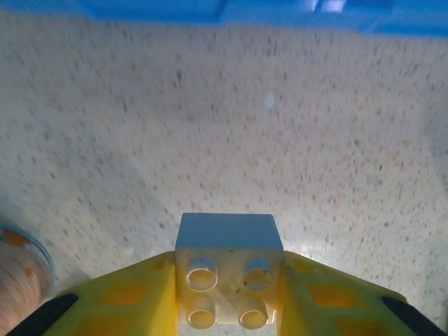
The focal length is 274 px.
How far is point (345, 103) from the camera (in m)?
0.194
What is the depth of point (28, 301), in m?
0.165
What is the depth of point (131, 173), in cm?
18.7
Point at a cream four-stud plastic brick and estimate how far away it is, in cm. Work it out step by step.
Position in the image: (229, 269)
Edge pixels: (229, 213), (229, 323)
Apparent size = 323 - 213 = 110 px
True size ≈ 3.7 cm
Distance from the camera = focal length · true size / apparent size = 274 · 3.7 / 110 = 9.2 cm
